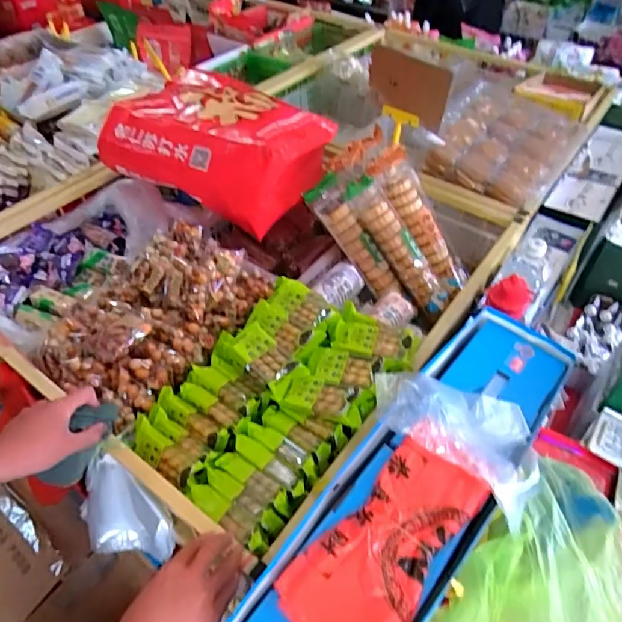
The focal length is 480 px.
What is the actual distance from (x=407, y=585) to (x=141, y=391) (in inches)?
18.59

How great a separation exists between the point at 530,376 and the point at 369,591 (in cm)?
35.8

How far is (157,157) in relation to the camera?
940 millimetres

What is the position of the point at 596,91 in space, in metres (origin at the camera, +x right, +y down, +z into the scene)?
(0.827, -0.635, 1.387)

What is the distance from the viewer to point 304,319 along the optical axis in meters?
0.77

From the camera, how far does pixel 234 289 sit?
884mm

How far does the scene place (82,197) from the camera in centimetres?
109.2

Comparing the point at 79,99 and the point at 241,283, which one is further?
the point at 79,99

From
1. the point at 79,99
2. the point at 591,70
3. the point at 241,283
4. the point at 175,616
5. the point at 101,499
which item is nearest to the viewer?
the point at 175,616

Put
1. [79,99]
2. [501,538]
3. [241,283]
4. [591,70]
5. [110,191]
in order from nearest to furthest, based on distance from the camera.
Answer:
[501,538]
[241,283]
[110,191]
[79,99]
[591,70]

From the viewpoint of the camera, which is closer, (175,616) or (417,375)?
(175,616)

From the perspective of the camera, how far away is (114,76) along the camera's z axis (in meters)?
1.38

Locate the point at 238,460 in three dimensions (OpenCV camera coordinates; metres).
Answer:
(-0.097, 0.200, 0.640)

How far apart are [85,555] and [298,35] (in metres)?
2.00

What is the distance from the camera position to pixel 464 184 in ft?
3.55

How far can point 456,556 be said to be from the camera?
492 millimetres

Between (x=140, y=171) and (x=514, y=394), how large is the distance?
0.81m

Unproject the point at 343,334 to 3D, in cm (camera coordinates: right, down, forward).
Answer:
(5.1, 3.7, 73.9)

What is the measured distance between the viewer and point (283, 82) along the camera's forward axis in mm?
1484

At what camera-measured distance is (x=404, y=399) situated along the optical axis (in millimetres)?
595

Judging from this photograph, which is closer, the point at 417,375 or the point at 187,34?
the point at 417,375

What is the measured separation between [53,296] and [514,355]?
0.82 metres
